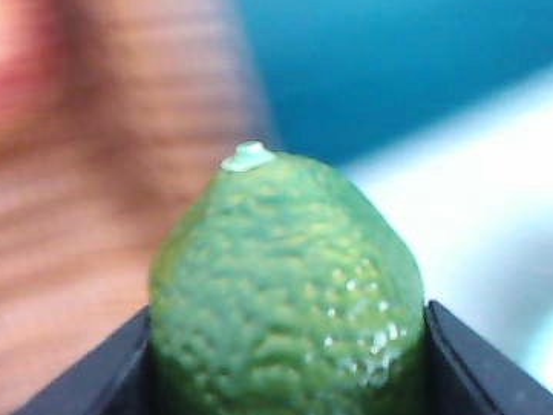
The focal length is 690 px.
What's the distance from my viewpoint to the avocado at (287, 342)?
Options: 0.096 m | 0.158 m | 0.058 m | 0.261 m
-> 0.096 m
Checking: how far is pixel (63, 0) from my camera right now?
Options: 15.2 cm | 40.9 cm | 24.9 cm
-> 24.9 cm
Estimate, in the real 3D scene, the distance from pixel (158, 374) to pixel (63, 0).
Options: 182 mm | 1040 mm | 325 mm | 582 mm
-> 182 mm
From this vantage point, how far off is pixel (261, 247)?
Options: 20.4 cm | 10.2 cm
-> 10.2 cm
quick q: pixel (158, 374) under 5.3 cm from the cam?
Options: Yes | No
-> No
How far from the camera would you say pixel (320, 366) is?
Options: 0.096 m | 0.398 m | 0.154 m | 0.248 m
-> 0.096 m
